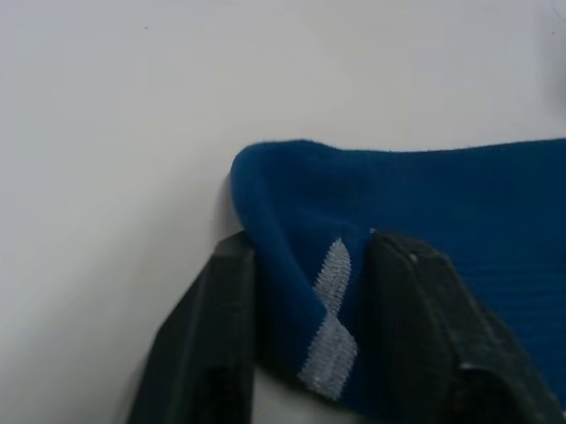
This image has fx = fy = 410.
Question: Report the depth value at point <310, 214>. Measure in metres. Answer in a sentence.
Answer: Looking through the camera, point <310, 214> is about 0.099 m away.

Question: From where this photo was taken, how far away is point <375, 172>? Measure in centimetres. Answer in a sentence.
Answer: From the lens, point <375, 172> is about 11.3 cm away.

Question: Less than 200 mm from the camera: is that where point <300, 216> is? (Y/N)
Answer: Y

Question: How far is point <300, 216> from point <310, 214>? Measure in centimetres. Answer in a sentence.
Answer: The distance separating point <300, 216> and point <310, 214> is roughly 0.3 cm.

